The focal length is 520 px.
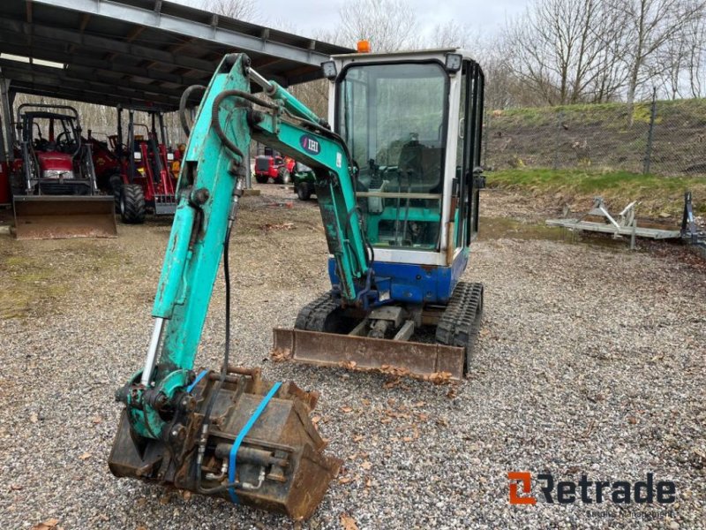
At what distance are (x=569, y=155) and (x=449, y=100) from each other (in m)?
16.4

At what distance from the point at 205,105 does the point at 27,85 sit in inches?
552

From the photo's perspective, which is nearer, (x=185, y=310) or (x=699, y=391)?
(x=185, y=310)

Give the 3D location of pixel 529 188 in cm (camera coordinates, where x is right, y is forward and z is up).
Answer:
(596, 1764, 257)

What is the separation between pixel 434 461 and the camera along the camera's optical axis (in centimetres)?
330

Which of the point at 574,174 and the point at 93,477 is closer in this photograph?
the point at 93,477

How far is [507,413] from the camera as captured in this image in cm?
390

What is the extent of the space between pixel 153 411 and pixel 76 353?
3.12 metres

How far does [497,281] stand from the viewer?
7.97 m

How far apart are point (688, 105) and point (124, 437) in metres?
20.0

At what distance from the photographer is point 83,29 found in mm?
9203

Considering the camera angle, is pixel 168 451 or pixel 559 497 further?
pixel 559 497

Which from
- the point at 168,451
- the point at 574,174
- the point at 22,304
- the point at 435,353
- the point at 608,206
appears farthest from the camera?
the point at 574,174

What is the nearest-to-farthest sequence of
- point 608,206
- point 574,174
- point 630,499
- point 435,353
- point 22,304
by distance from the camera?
1. point 630,499
2. point 435,353
3. point 22,304
4. point 608,206
5. point 574,174

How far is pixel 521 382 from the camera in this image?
14.6 ft

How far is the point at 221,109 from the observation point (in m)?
2.67

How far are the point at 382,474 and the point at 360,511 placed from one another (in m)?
0.36

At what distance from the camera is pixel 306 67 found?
39.8ft

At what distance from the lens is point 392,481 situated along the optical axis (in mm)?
3098

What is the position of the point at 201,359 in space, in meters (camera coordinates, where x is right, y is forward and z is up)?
(-1.40, 4.84, -0.87)

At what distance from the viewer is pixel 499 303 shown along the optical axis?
6.79m

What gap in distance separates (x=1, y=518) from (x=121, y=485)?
0.58 meters

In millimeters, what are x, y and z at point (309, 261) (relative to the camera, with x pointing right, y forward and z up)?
(-758, 9078, 54)
